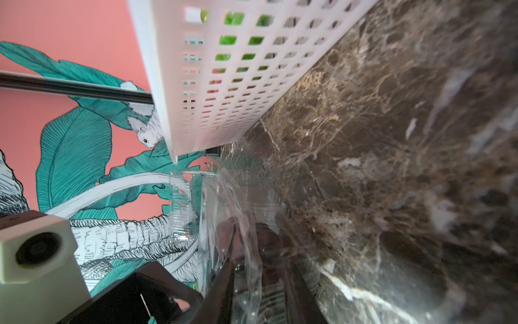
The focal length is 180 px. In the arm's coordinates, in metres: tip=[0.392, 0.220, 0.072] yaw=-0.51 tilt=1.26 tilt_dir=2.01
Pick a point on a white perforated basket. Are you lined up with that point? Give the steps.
White perforated basket: pixel (209, 104)
Going straight down, the gripper lands at: (342, 256)
Gap right in the image ≈ -0.038 m
Gap up in the image ≈ 0.098 m
Image right, in the arm's axes = (cos(yaw), sin(yaw)) = (cos(-0.51), sin(-0.51)) = (0.873, -0.488)
Image up, in the arm's axes = (-sin(yaw), cos(yaw)) = (0.488, 0.873)
Move = gap right * image right + gap up * image up = -0.038 * (0.873, -0.488) + 0.098 * (0.488, 0.873) = (0.015, 0.104) m
Target = tip + move = (0.392, 0.220) + (0.015, 0.104) = (0.407, 0.324) m
Length of the move = sqrt(0.015^2 + 0.104^2) = 0.105 m
Lined up (within 0.02 m)? 0.105 >= 0.02, so no
